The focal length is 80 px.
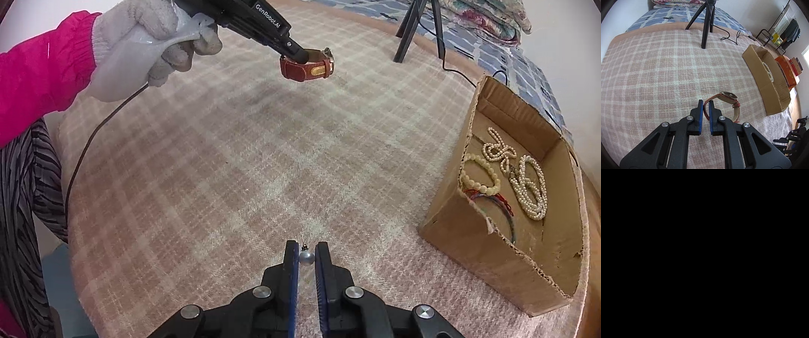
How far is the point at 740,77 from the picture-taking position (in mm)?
228

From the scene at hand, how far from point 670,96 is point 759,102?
0.248 m

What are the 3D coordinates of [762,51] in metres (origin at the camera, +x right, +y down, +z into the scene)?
(0.269, -0.143, 0.291)

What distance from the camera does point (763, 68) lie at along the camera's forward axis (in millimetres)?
196

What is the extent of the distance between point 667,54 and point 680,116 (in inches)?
6.50

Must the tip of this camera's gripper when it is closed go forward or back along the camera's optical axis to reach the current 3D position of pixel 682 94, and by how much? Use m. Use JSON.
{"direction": "forward", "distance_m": 0.034}

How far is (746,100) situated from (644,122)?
0.256 meters

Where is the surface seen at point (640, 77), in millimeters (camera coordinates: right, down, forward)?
(-160, -12, 150)

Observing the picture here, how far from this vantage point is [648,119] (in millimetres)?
119

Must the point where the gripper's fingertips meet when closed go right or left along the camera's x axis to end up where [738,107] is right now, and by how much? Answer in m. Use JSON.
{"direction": "right", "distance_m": 0.054}

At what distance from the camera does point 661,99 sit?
0.480 feet

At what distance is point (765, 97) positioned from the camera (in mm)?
202

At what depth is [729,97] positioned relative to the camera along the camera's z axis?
12.3 cm

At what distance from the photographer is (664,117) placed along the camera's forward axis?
132 mm

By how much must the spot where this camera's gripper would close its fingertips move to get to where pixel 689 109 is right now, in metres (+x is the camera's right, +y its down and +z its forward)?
(-0.031, 0.021, 0.024)

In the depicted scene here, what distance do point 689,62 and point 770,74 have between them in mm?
359

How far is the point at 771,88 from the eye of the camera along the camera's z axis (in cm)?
17.6

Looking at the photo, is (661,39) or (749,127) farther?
(661,39)

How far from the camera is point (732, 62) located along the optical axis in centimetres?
25.0

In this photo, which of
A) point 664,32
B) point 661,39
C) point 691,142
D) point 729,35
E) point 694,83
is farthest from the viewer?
point 729,35

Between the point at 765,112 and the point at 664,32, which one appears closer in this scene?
the point at 765,112

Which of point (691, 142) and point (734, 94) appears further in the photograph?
point (734, 94)

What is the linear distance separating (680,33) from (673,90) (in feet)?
0.747

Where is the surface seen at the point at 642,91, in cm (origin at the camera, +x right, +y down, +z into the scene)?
(-14.2, 2.0, 13.9)

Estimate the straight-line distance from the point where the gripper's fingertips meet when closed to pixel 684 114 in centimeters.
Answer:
5.2

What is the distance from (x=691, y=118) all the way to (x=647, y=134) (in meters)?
0.124

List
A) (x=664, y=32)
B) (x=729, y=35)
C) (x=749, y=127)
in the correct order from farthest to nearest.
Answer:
(x=729, y=35) → (x=664, y=32) → (x=749, y=127)
